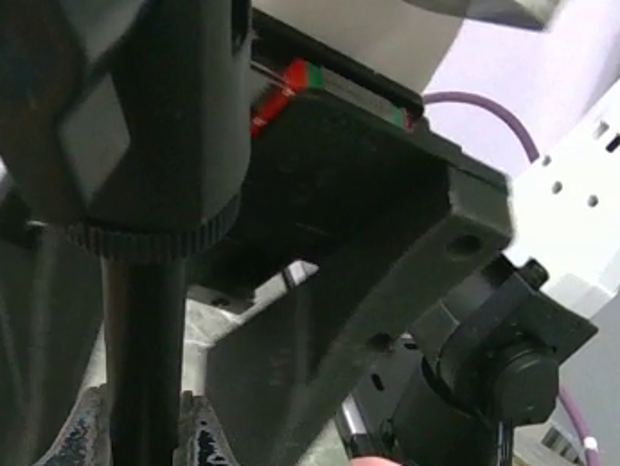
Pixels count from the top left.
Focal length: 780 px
How far off is the surface at (257, 229) from whoever took this picture (metres)? approximately 0.19 m
What's the range from the camera to the surface at (151, 139) (metres)? approximately 0.09 m
Estimate the distance between the camera and the surface at (277, 328). In metres, please. approximately 0.21 m
How far from the surface at (151, 139) is the surface at (504, 76) (metres)? approximately 0.63 m
The surface at (509, 117) — depth (metres)? approximately 0.70 m
Q: distance between the surface at (171, 407) and the surface at (277, 328) (metres)? approximately 0.09 m
